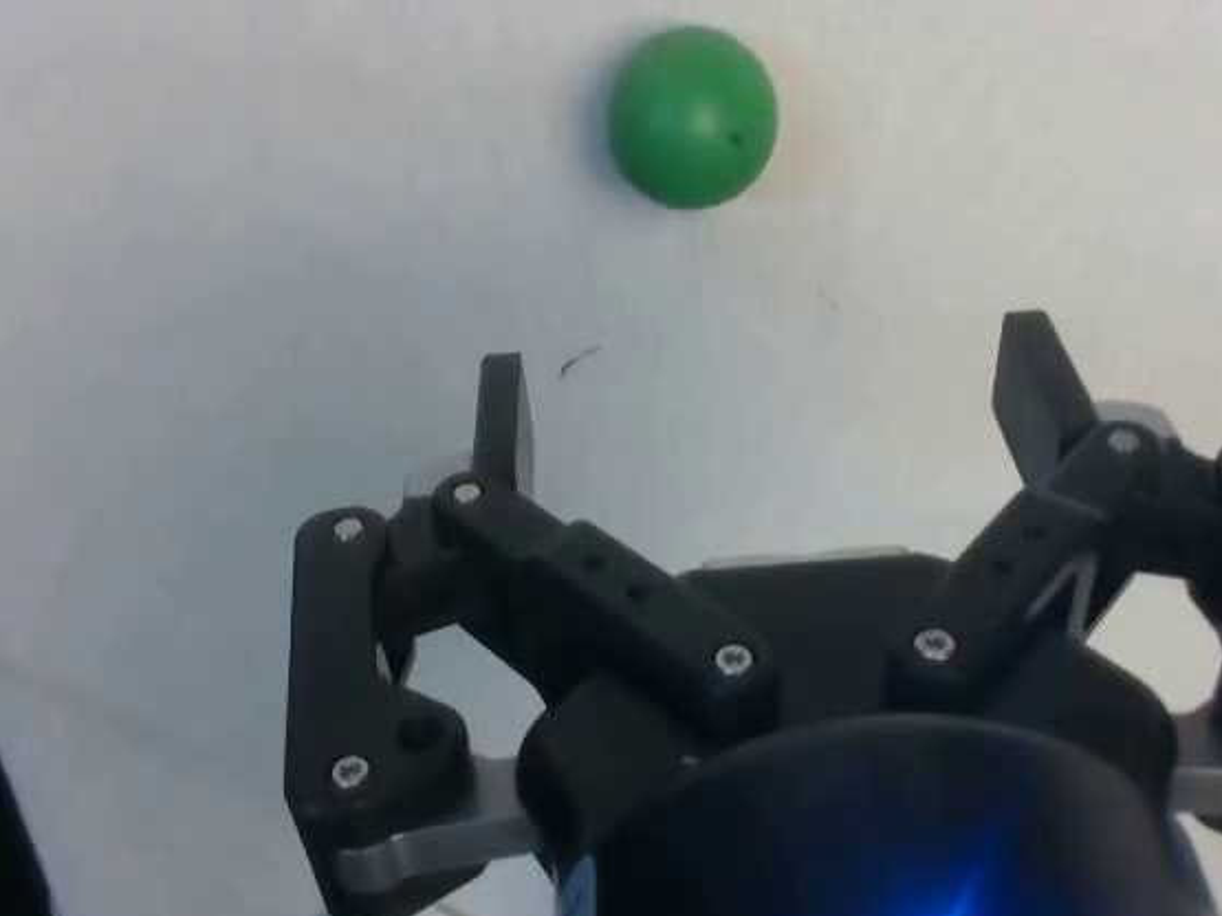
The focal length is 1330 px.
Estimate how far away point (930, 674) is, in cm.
12.8
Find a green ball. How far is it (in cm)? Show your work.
Pixel: (690, 113)
Edge pixels: (606, 116), (778, 116)
Size in the image = 778 − 606 = 172 px
Physical size ≈ 4.3 cm
Distance from the camera = focal length × physical size ÷ size in the image = 1330 × 4.3 ÷ 172 = 33.2 cm
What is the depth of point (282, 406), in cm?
43.1
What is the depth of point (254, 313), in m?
0.411
